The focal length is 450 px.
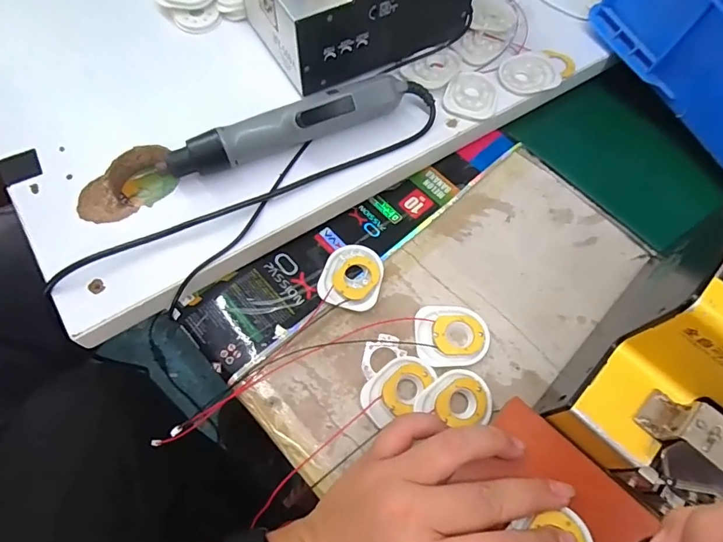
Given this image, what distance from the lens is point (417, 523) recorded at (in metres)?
0.237

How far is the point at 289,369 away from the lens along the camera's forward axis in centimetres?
34.1

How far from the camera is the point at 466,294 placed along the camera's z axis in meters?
0.377

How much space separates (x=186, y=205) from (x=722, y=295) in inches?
14.38

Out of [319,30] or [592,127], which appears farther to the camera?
[592,127]

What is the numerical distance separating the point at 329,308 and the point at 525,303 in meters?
0.164

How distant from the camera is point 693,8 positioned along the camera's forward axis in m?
0.383

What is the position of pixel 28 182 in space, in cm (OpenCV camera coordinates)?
(-27.2, -7.3, 36.8)

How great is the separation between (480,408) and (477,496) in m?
0.082

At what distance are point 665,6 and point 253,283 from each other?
1.448 feet

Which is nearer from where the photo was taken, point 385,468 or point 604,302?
point 385,468

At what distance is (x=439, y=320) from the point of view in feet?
1.178

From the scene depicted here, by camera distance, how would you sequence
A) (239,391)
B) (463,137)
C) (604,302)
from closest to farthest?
(239,391) < (604,302) < (463,137)

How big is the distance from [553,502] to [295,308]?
0.720 feet

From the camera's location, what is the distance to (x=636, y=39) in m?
0.440

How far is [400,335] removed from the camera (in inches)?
14.09

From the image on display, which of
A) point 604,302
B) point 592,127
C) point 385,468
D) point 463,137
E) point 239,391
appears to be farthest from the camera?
point 592,127

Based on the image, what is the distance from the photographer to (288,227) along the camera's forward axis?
1.243 feet

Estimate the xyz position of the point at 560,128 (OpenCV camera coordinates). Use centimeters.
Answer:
(23.7, -17.0, 53.5)

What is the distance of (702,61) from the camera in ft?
1.304

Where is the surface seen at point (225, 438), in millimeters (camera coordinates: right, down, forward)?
(-304, 375, 1005)
